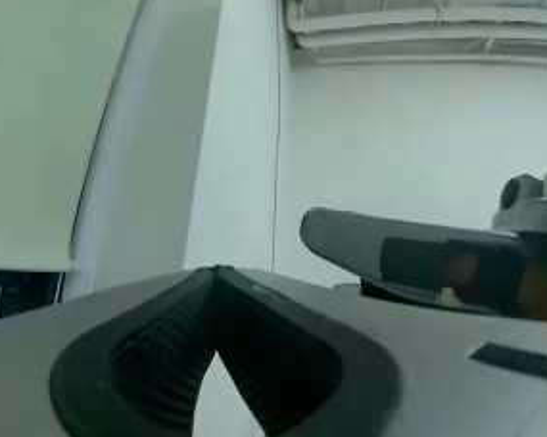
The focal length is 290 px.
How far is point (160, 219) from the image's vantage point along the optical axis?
414 mm

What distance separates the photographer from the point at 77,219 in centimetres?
43.7

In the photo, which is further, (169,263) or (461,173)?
(461,173)

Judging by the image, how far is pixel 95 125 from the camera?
404 millimetres

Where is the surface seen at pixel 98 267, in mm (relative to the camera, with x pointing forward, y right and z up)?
(420, -270, -92)

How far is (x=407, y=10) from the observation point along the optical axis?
4.613 feet

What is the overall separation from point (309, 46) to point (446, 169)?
3.851 feet

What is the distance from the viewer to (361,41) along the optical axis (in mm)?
1636

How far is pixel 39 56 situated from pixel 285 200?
46.39 inches

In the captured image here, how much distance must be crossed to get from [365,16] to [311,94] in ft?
2.08

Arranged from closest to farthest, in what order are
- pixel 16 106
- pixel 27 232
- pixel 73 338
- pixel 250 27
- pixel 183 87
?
pixel 73 338
pixel 16 106
pixel 27 232
pixel 183 87
pixel 250 27

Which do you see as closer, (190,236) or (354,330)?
(354,330)

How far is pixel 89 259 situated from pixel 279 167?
0.87 m

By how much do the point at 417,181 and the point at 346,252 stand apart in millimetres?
1863

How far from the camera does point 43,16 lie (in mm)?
246

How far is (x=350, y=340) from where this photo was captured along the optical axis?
0.263 feet

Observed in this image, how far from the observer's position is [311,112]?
6.223 feet

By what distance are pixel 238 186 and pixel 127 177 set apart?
0.27 meters

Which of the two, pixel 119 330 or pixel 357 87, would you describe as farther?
pixel 357 87

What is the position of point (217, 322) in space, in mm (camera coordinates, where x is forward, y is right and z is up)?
(116, -21, -42)

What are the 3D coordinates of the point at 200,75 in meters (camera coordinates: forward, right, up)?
(0.432, -0.118, 0.237)

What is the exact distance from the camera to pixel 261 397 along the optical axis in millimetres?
105

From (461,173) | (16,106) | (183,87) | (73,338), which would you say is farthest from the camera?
(461,173)
